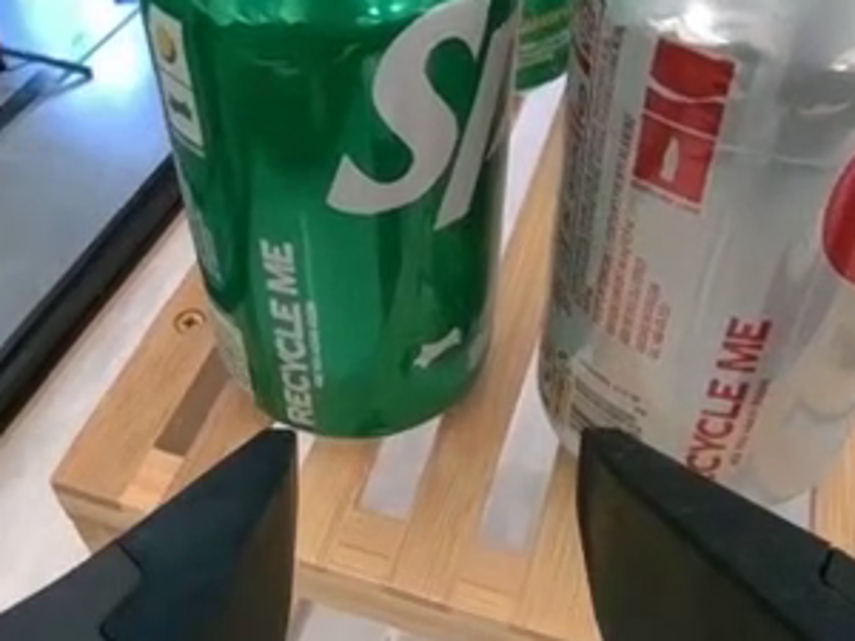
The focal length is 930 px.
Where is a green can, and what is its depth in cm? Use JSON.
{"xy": [323, 112], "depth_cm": 14.3}
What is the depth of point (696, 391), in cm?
16.1
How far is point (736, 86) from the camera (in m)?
0.120
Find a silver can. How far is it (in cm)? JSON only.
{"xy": [810, 138], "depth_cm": 12.0}
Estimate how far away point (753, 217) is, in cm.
13.2
